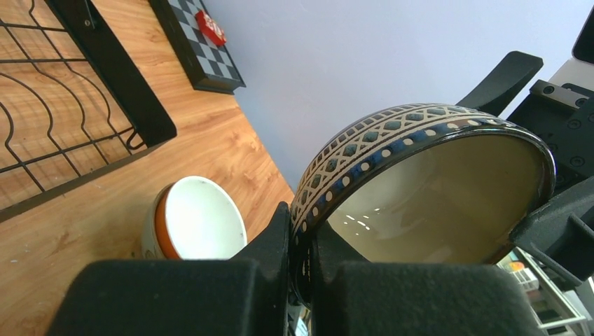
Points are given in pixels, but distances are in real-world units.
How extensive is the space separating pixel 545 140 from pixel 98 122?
0.415 meters

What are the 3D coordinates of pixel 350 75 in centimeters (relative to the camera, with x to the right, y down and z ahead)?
(11.2, -22.3, 70.1)

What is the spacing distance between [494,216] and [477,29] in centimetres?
64.0

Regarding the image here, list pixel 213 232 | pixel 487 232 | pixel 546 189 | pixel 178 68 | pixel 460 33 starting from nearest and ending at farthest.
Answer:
pixel 546 189
pixel 487 232
pixel 213 232
pixel 178 68
pixel 460 33

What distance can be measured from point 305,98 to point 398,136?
0.663 metres

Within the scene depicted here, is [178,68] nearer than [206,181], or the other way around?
[206,181]

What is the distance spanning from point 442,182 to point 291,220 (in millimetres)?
83

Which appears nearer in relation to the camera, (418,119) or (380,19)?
(418,119)

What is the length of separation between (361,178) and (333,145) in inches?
1.01

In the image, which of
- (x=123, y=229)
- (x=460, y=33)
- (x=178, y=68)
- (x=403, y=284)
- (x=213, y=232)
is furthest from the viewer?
(x=460, y=33)

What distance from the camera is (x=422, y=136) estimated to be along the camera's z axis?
92 millimetres

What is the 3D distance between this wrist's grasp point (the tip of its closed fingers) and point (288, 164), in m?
0.650

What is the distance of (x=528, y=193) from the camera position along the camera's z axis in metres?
0.130

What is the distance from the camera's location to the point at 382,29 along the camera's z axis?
2.166 feet

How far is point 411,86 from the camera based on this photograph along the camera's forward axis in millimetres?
686

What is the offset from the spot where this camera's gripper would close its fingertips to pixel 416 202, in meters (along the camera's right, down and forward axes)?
(0.060, -0.002, 0.007)

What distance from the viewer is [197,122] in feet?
1.752

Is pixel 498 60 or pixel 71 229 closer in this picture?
pixel 71 229

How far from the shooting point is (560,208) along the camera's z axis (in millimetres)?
122

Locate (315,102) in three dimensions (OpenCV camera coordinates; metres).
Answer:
(0.032, -0.166, 0.735)

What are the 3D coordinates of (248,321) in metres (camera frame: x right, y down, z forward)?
(-0.006, 0.017, 0.034)

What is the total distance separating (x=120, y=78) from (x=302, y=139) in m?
0.471

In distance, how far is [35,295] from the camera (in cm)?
23.1

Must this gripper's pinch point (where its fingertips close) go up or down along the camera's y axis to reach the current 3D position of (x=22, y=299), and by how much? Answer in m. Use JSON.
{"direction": "down", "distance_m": 0.077}

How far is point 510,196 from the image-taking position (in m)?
0.136

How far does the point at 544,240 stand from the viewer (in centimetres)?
13.2

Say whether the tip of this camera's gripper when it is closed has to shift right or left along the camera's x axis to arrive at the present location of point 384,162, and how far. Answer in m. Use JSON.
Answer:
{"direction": "right", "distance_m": 0.025}
